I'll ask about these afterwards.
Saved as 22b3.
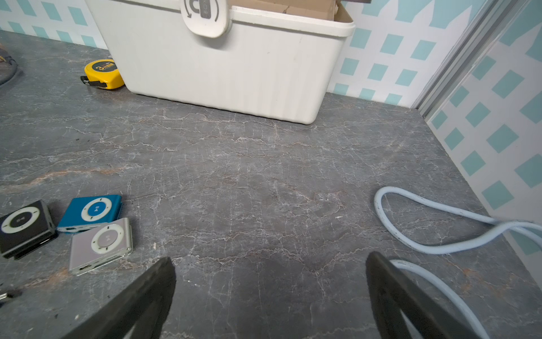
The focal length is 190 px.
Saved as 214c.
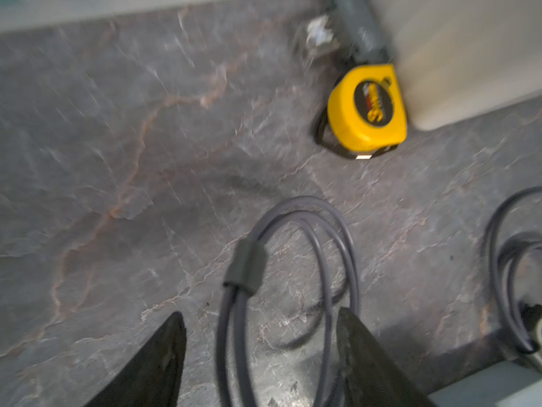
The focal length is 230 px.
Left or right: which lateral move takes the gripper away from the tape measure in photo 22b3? right
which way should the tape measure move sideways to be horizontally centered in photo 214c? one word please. left
